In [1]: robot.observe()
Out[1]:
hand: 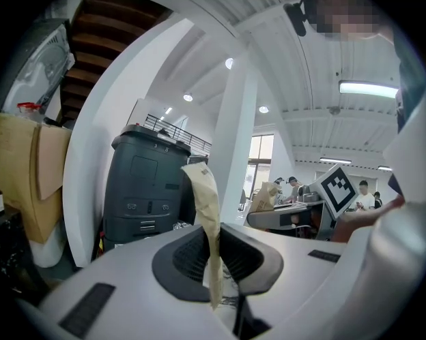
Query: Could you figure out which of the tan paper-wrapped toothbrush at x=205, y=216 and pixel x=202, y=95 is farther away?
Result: Given the tan paper-wrapped toothbrush at x=205, y=216 and pixel x=202, y=95, the farther one from the lens is pixel x=202, y=95.
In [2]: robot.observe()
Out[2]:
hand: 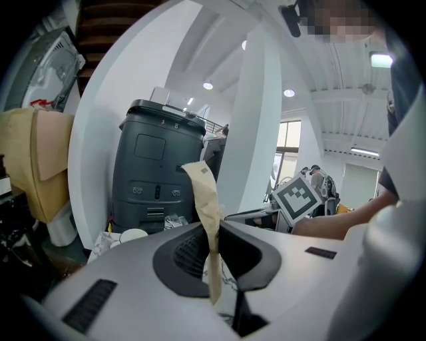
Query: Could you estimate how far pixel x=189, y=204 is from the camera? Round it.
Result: The depth of pixel x=189, y=204 is 0.7 meters.
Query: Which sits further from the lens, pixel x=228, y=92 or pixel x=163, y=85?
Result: Comparing pixel x=228, y=92 and pixel x=163, y=85, the more distant object is pixel x=228, y=92.
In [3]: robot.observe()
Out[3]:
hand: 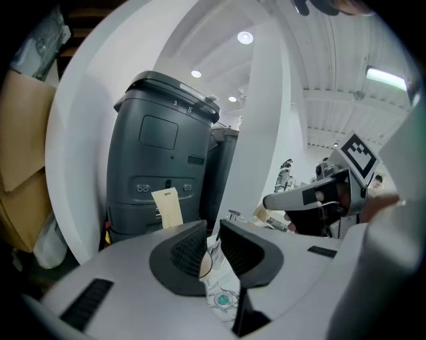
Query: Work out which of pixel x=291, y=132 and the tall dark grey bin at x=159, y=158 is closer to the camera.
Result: In the depth comparison of pixel x=291, y=132 and the tall dark grey bin at x=159, y=158, the closer one is the tall dark grey bin at x=159, y=158.
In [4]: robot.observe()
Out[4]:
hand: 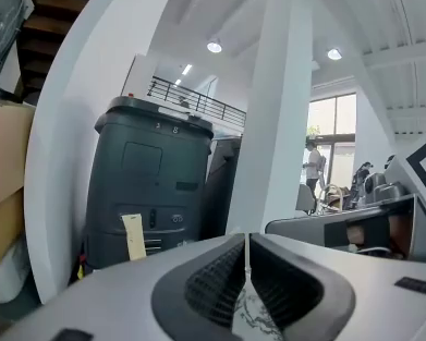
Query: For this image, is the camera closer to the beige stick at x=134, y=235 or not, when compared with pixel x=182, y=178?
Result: Yes
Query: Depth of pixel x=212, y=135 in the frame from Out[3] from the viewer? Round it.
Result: From the lens, pixel x=212, y=135 in the frame from Out[3] is about 0.9 meters away.
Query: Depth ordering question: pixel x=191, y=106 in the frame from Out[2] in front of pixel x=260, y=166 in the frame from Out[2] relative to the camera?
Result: No
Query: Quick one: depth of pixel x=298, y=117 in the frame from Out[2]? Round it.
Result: The camera sees pixel x=298, y=117 in the frame from Out[2] at a depth of 3.9 meters.
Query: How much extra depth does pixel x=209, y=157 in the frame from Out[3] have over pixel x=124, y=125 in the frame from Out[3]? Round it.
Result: With pixel x=124, y=125 in the frame from Out[3] set to zero depth, pixel x=209, y=157 in the frame from Out[3] sits at 0.6 meters.
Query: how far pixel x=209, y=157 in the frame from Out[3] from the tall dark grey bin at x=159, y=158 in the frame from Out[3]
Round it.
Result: A straight line from pixel x=209, y=157 in the frame from Out[3] to the tall dark grey bin at x=159, y=158 in the frame from Out[3] would be 0.6 meters long.
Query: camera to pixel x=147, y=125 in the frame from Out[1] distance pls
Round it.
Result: The photo places pixel x=147, y=125 in the frame from Out[1] at a depth of 4.6 meters.
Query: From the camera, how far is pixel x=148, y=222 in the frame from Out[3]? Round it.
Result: Relative to the camera, pixel x=148, y=222 in the frame from Out[3] sits at a depth of 0.4 meters.
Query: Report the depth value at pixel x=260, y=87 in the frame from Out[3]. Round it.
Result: Pixel x=260, y=87 in the frame from Out[3] lies at roughly 0.5 meters from the camera.
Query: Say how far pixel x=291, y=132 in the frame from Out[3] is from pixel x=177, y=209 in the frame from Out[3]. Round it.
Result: The vector from pixel x=291, y=132 in the frame from Out[3] to pixel x=177, y=209 in the frame from Out[3] has a length of 6.2 meters.
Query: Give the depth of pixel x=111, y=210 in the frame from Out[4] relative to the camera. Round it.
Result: The photo places pixel x=111, y=210 in the frame from Out[4] at a depth of 0.6 meters.
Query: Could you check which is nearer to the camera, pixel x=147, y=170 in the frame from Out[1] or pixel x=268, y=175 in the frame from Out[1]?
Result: Of the two, pixel x=147, y=170 in the frame from Out[1] and pixel x=268, y=175 in the frame from Out[1], the one nearest the camera is pixel x=147, y=170 in the frame from Out[1].
